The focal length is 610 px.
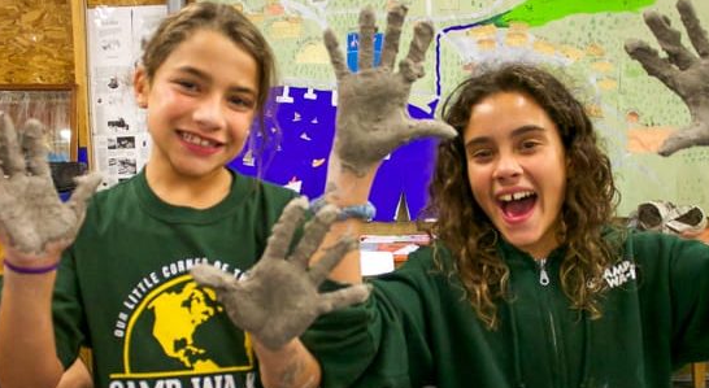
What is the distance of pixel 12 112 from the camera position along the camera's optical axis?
3722 mm

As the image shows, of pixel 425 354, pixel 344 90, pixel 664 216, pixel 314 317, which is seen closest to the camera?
pixel 314 317

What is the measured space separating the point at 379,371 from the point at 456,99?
0.61 metres

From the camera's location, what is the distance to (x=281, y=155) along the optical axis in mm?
3580

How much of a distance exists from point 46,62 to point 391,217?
234cm

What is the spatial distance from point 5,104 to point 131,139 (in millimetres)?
758

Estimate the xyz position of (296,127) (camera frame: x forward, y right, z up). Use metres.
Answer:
(3.59, -0.34, 0.39)

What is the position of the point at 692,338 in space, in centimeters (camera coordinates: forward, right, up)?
(123, 69, -29)

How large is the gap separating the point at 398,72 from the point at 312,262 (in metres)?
0.36

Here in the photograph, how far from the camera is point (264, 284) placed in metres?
0.87

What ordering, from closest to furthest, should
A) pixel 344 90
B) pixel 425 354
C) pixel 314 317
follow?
1. pixel 314 317
2. pixel 344 90
3. pixel 425 354

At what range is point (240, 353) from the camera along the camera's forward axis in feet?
3.61

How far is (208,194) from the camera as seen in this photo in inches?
46.0

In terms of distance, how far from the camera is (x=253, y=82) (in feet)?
3.83

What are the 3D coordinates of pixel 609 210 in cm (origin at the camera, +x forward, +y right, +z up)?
(133, 56, -4)

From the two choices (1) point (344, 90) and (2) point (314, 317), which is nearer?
(2) point (314, 317)

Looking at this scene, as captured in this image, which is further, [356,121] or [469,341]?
[469,341]

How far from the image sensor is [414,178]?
11.9 feet

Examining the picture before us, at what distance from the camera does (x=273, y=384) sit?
1029 mm

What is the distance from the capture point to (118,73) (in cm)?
376

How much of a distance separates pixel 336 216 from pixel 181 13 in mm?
582

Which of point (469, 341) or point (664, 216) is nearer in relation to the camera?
point (469, 341)

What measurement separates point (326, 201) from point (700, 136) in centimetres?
63
